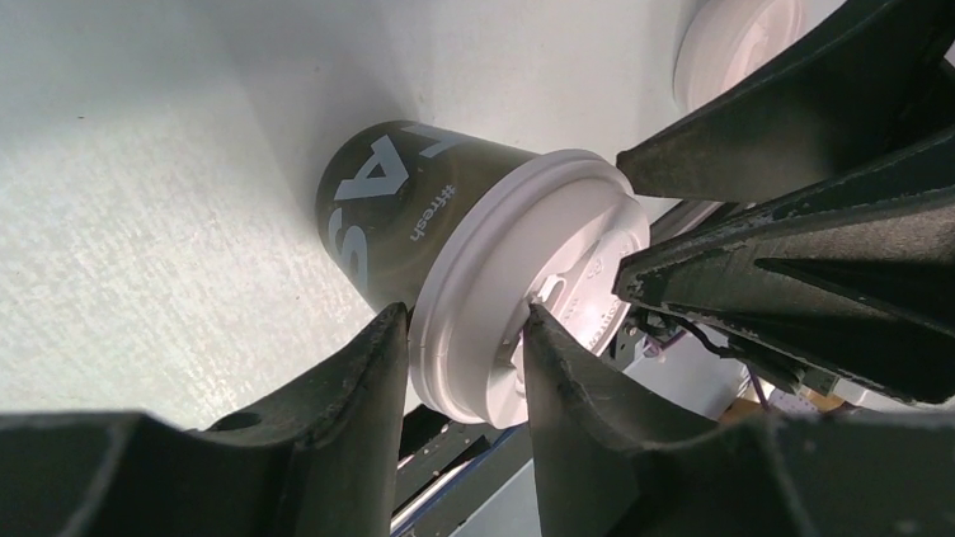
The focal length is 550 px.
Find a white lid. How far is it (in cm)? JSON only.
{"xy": [540, 243], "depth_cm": 13.4}
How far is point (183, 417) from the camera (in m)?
0.213
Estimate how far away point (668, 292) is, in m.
0.143
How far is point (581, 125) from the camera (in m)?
0.303
